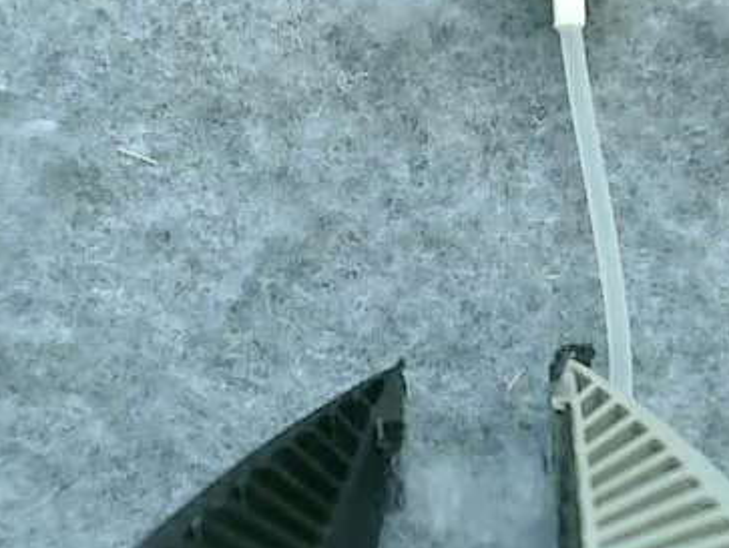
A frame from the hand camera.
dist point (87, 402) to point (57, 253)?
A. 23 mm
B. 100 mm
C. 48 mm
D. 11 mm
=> A
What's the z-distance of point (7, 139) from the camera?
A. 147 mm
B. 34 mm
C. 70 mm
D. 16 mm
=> A
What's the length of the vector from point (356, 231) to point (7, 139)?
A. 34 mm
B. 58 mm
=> B
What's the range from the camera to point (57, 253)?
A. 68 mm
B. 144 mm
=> B
